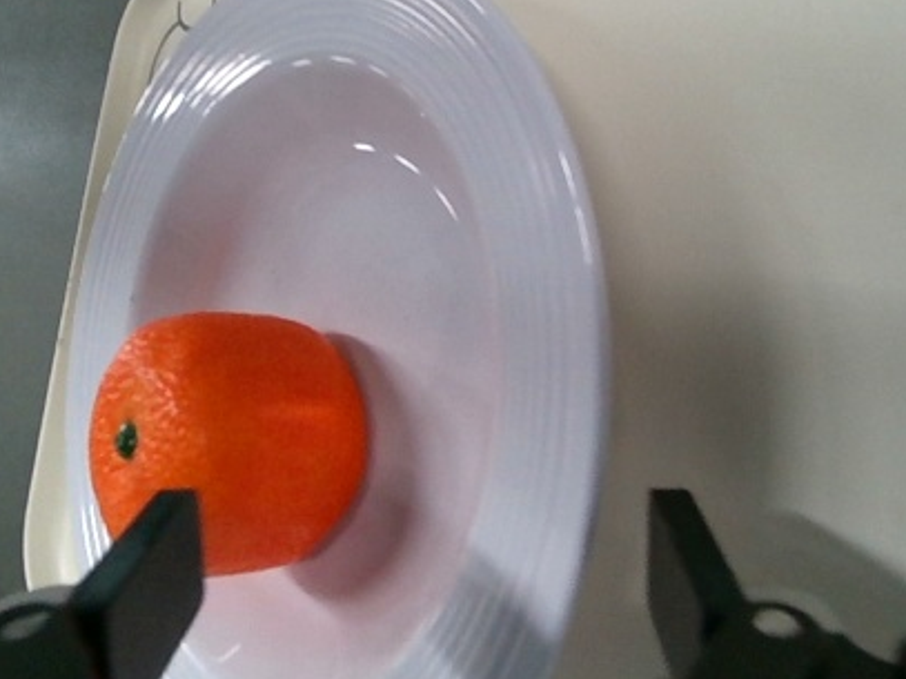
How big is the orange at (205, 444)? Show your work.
Physical size: about 7.1 cm
Opposite edges: (90, 444), (370, 444)
Size in pixels = 370 - 90 = 280 px
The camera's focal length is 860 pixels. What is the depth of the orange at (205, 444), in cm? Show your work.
Depth = focal length * physical size / size in pixels = 860 * 7.1 / 280 = 21.8 cm
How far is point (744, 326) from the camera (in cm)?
16.8
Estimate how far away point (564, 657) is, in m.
0.19
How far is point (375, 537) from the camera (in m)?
0.23
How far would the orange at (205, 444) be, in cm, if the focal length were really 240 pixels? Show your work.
Depth = focal length * physical size / size in pixels = 240 * 7.1 / 280 = 6.1 cm
